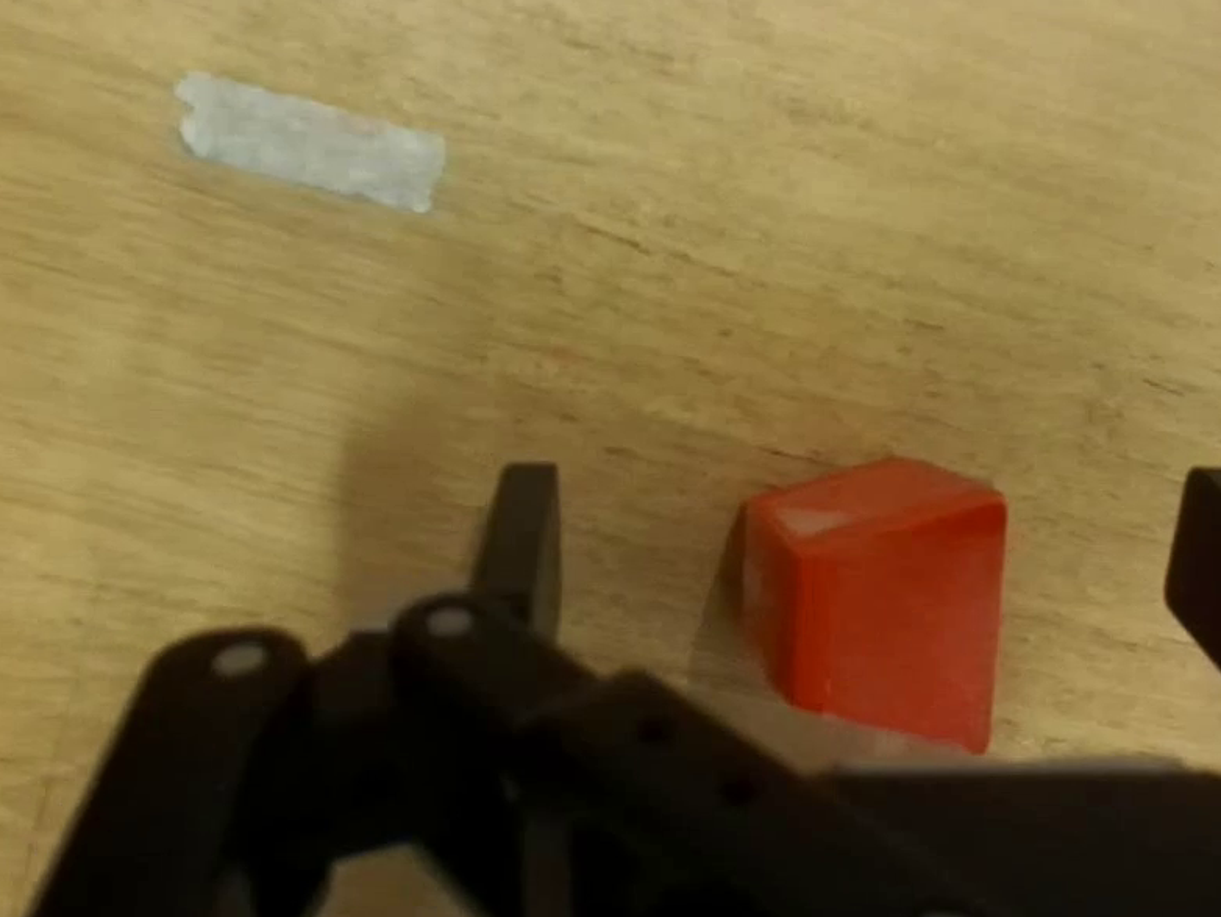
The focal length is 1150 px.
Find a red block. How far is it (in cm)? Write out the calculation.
Position in the image: (873, 541)
Edge pixels: (742, 589), (997, 609)
Apparent size = √((997 − 742)² + (609 − 589)²) = 256 px
Physical size ≈ 4.1 cm
Depth = focal length × physical size ÷ apparent size = 1150 × 4.1 ÷ 256 = 18.4 cm
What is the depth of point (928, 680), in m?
0.178
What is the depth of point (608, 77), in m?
0.190
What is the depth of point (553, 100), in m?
0.189
